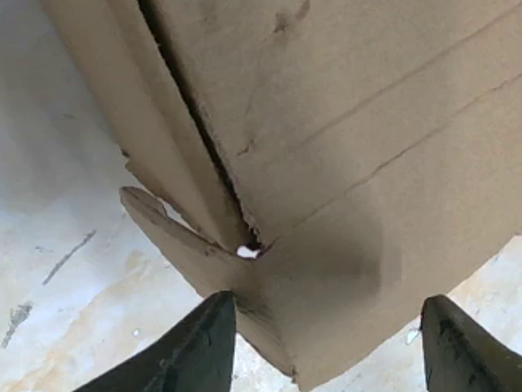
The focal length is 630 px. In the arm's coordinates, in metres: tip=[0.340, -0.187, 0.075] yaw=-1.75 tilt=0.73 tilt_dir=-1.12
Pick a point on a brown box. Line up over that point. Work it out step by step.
Brown box: at (365, 57)
Where the gripper would land: (336, 311)
Gap right in the picture ≈ 0.002 m
Gap up in the picture ≈ 0.060 m
Picture right, in the arm's axes = (cos(yaw), sin(yaw)) = (cos(-1.75), sin(-1.75)) = (-0.178, -0.984)
Picture up, in the arm's axes = (-sin(yaw), cos(yaw)) = (0.984, -0.178)
Move = gap right · picture right + gap up · picture up = 0.002 · (-0.178, -0.984) + 0.060 · (0.984, -0.178) = (0.059, -0.013) m
Goal = tip + move = (0.340, -0.187) + (0.059, -0.013) = (0.399, -0.200) m
Distance to move = √(0.059² + (-0.013)²) = 0.060 m
Already lined up (within 0.02 m)? 0.060 ≥ 0.02, so no
